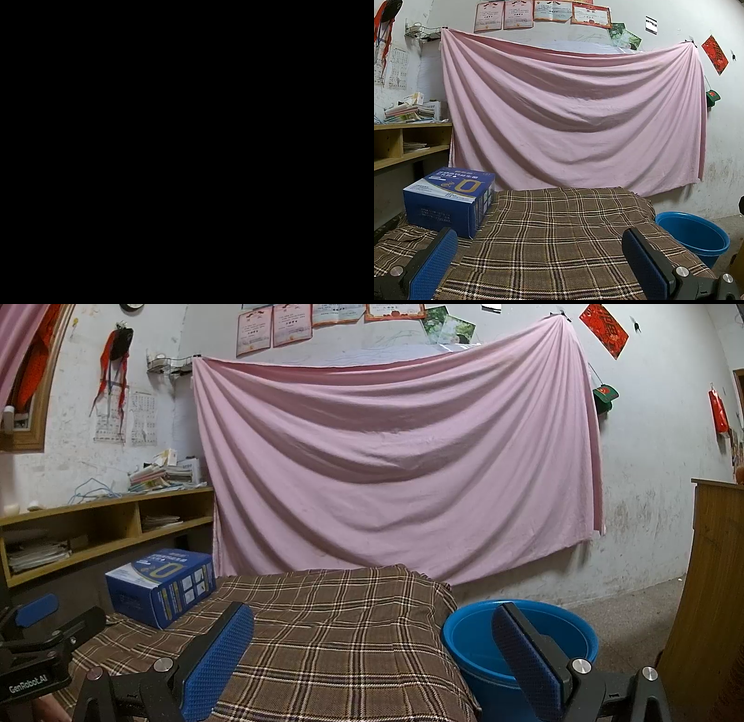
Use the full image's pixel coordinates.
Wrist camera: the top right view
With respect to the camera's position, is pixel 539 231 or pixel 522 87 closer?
pixel 539 231

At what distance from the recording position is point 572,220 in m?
0.40

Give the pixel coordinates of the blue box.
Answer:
(449,200)

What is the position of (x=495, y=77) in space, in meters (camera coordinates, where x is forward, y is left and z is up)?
(1.060, 0.363, 0.439)

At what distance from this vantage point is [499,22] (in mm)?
1094

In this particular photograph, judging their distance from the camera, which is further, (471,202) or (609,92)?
(609,92)

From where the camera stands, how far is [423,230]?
0.26 m

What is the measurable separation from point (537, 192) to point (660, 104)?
3.703 feet

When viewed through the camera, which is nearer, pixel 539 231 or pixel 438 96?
pixel 539 231

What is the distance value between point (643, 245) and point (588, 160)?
1.10 m

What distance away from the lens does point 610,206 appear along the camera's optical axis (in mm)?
468

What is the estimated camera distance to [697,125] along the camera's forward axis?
1200mm

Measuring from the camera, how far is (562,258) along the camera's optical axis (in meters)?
0.26

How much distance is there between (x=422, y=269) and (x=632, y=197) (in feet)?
1.76

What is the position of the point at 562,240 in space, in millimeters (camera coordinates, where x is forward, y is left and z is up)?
(307, -9, -153)

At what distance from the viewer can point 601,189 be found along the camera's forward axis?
550 millimetres

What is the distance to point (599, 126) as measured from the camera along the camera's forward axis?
1.18 m

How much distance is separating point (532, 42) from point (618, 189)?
1.06 metres
